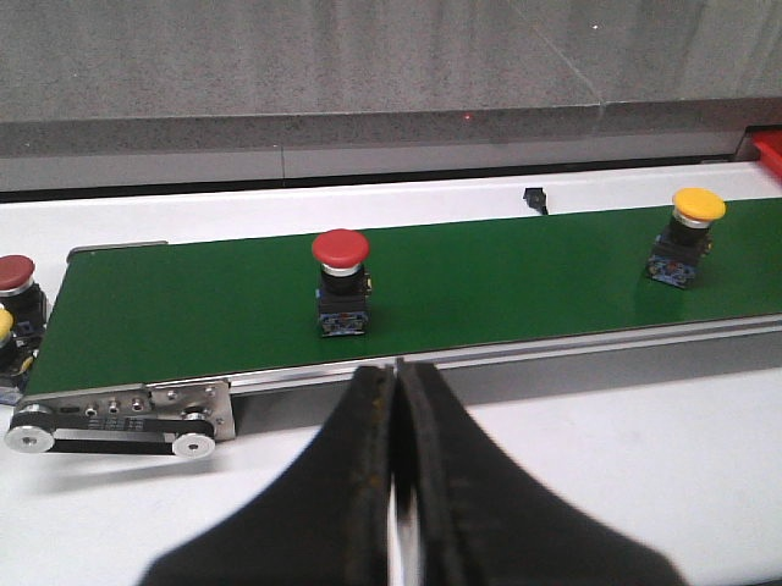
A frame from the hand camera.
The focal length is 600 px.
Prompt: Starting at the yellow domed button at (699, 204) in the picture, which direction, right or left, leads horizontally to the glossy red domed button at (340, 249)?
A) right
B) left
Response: B

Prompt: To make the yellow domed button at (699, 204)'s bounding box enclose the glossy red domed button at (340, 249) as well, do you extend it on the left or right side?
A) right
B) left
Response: B

